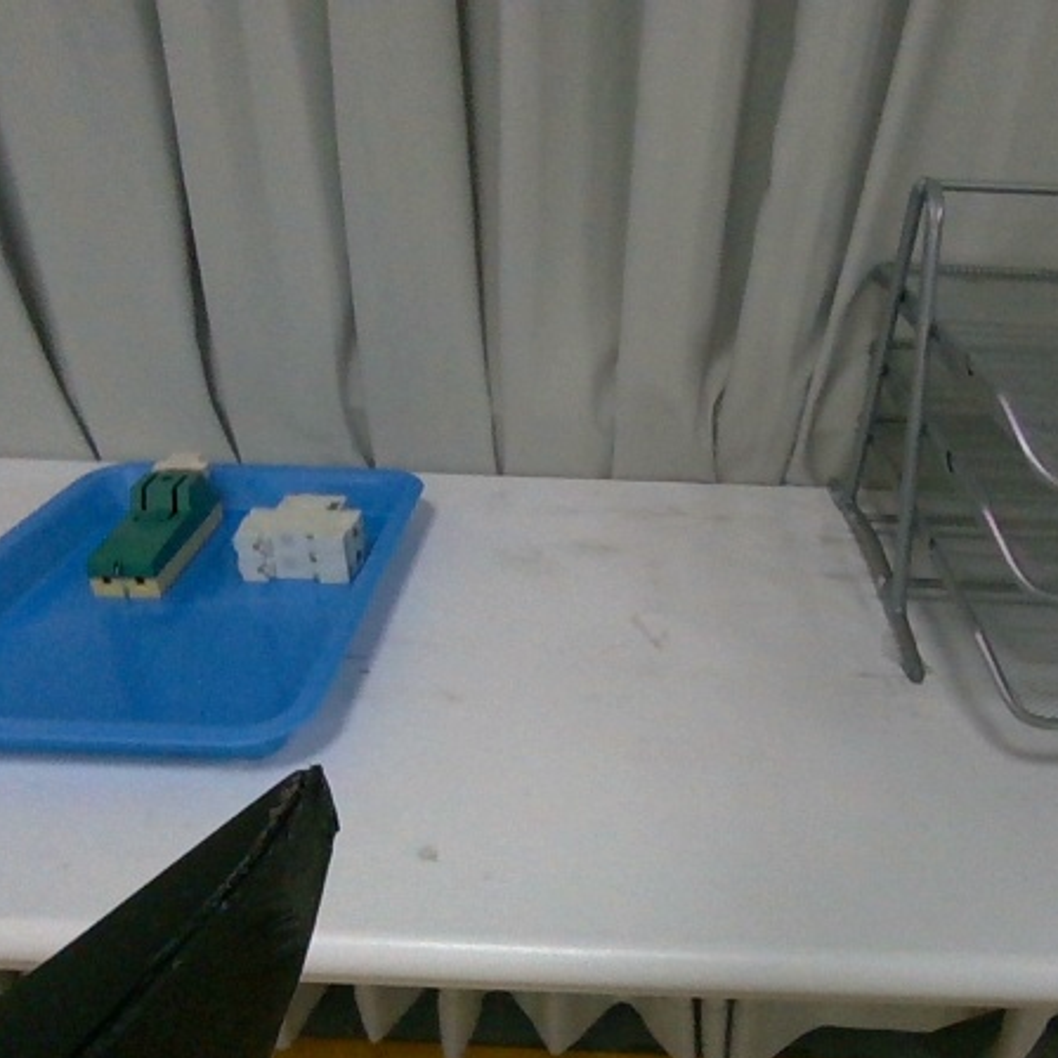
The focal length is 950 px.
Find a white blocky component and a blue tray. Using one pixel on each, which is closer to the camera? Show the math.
White blocky component: at (310, 537), depth ≈ 62.7 cm
Blue tray: at (20, 662), depth ≈ 55.7 cm
Compare the depths: 55.7 < 62.7
Answer: blue tray
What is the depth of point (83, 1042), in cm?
6.3
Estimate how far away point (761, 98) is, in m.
0.63
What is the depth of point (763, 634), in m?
0.61
